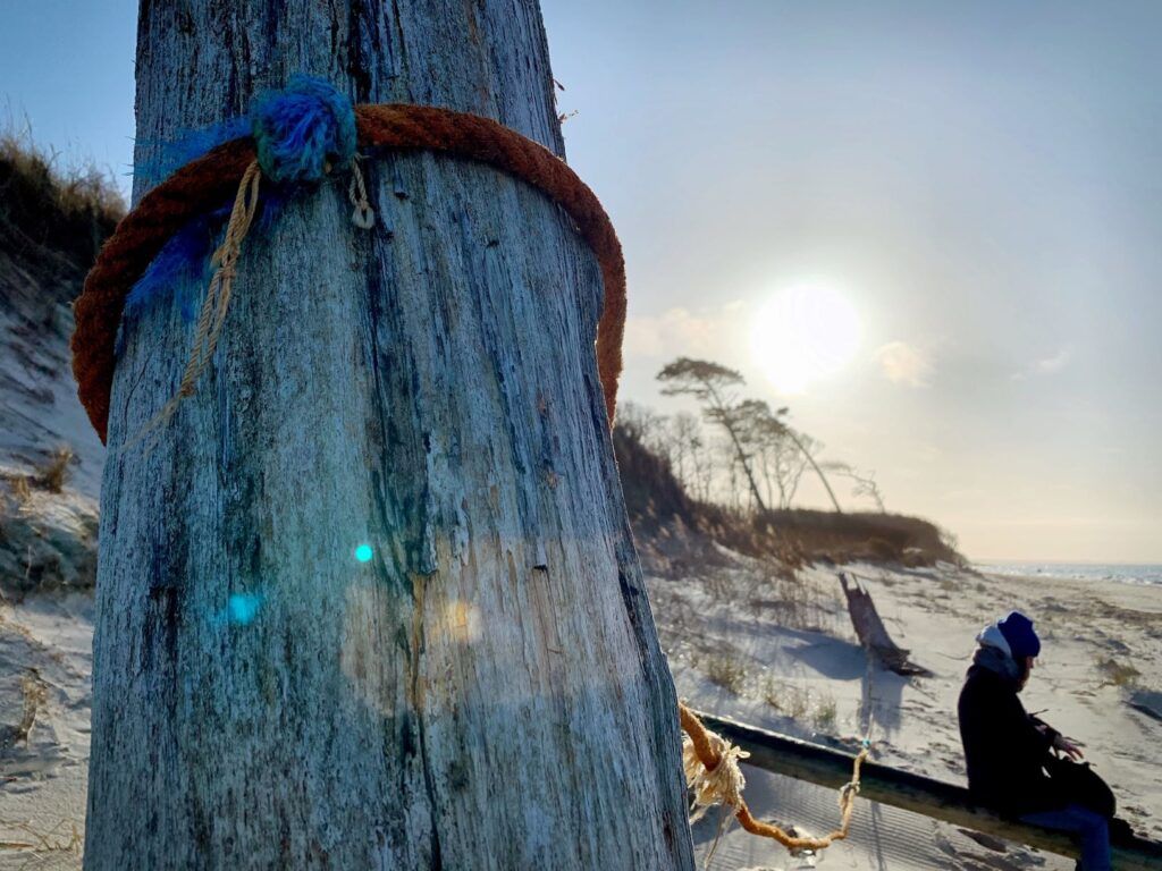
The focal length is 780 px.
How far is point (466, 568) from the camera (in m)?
0.39
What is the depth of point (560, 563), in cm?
41.7
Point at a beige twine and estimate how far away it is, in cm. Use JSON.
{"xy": [227, 281], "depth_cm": 41.6}
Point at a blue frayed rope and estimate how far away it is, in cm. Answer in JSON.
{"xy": [284, 160], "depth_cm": 42.3}
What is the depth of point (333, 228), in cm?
43.3
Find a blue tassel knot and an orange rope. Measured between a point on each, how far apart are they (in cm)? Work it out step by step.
Blue tassel knot: pixel (302, 130), depth ≈ 41.9 cm
Orange rope: pixel (375, 133), depth ≈ 43.7 cm
Offset across the image ≈ 3.4 cm
Depth offset = 43.7 - 41.9 = 1.8 cm
Straight-line distance = sqrt(offset across the image^2 + depth offset^2) = sqrt(3.4^2 + 1.8^2) = 3.8 cm
